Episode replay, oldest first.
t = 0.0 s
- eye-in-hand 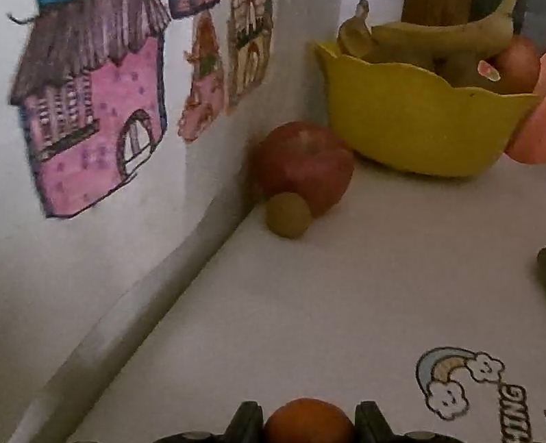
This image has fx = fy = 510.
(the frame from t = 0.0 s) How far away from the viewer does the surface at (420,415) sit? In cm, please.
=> 20.5
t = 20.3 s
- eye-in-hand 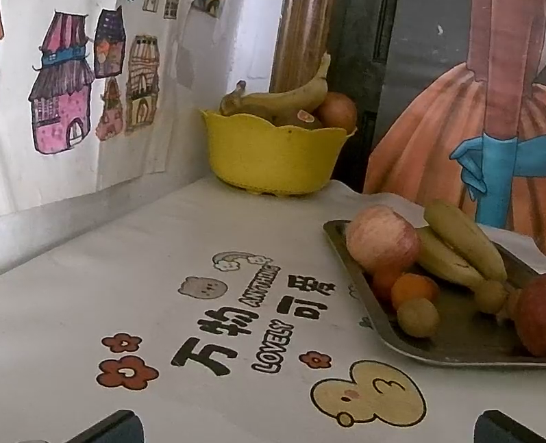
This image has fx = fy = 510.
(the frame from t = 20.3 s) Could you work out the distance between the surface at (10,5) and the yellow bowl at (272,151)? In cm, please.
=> 39.4
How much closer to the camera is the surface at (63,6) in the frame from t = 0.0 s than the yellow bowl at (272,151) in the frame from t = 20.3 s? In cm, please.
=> 50.6
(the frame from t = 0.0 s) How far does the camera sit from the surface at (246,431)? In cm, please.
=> 11.8
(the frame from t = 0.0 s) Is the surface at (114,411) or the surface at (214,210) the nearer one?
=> surface at (114,411)
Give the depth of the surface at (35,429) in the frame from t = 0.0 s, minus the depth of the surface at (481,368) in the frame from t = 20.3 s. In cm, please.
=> -13.4
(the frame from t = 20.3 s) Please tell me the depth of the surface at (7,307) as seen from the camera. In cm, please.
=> 29.0
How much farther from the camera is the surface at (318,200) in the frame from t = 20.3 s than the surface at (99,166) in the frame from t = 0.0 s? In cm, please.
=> 53.8
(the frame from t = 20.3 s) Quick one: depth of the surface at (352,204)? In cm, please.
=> 71.8
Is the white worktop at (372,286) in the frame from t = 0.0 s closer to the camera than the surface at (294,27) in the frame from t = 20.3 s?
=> yes
